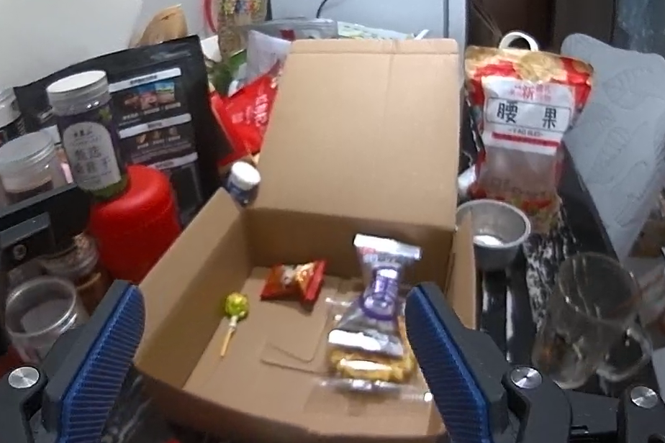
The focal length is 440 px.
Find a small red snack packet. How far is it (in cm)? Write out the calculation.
Pixel: (290, 280)
Endpoints: (268, 276), (321, 284)
Size in the image = √((321 − 268)² + (284 − 276)²) = 54 px
True size ≈ 5.9 cm
Distance from the camera = focal length × true size / size in the image = 440 × 5.9 / 54 = 48.1 cm
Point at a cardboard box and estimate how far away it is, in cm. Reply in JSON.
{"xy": [362, 141], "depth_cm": 49.9}
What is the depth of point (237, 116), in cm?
67.2
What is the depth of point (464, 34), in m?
1.018
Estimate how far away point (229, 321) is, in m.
0.459
